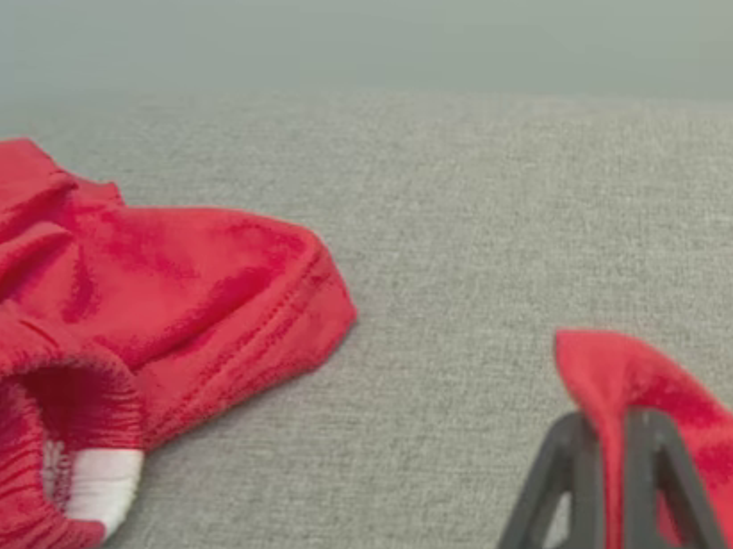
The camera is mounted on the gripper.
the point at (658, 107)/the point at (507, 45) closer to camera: point at (658, 107)
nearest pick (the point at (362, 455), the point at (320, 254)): point at (362, 455)
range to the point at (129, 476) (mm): 191
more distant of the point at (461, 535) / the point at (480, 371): point at (480, 371)
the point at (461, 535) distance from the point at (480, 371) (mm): 48
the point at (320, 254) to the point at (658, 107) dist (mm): 156
